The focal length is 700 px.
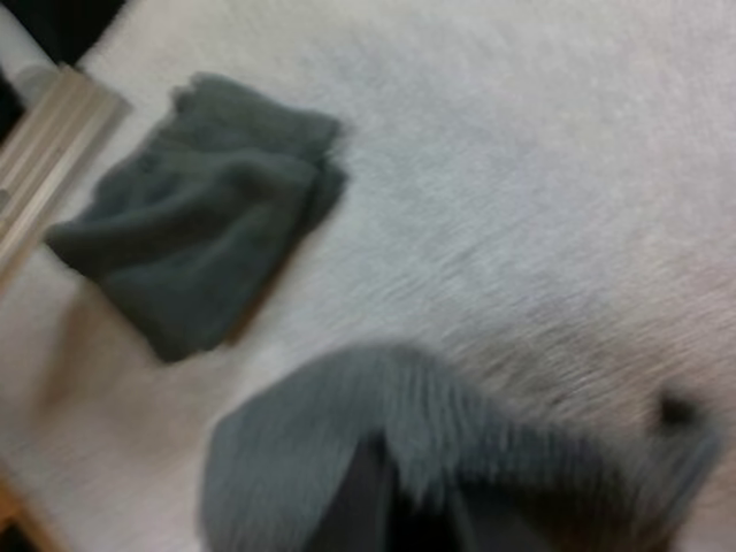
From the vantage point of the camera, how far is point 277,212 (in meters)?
0.372

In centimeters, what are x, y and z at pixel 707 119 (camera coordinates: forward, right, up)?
(30.5, 14.3, 7.3)

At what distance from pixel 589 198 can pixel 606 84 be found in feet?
0.178

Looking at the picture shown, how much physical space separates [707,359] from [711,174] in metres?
0.079

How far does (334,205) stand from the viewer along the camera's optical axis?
0.382 meters

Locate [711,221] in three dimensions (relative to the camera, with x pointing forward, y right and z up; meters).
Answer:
(0.298, 0.141, 0.028)

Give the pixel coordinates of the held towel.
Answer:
[460,450]

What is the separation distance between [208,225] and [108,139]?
13.8cm

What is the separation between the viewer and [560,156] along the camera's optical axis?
0.331 meters

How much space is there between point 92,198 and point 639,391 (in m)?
0.353

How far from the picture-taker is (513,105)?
0.345 meters

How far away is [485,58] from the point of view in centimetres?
35.6

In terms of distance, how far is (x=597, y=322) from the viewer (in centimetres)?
31.0

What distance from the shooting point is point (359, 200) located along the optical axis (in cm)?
37.7

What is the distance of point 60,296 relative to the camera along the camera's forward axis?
46.4 centimetres

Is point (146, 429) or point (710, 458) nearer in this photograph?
point (710, 458)

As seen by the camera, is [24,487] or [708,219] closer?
[708,219]
